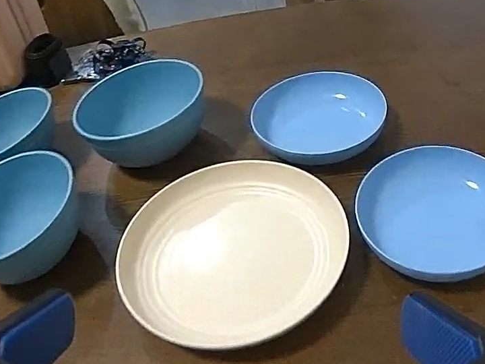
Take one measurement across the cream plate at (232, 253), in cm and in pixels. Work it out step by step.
Actual size ≈ 19.6 cm
Opposite edges: (116, 255), (347, 255)
Size in the image = 347 - 116 = 231 px
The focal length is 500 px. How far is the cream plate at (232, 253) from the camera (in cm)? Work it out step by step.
Distance = focal length * actual size / size in the image = 500 * 19.6 / 231 = 42.4 cm
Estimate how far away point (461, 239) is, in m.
0.39
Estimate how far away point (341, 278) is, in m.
0.40
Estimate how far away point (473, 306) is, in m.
0.35
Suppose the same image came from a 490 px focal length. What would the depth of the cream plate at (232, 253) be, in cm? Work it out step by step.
Distance = focal length * actual size / size in the image = 490 * 19.6 / 231 = 41.6 cm
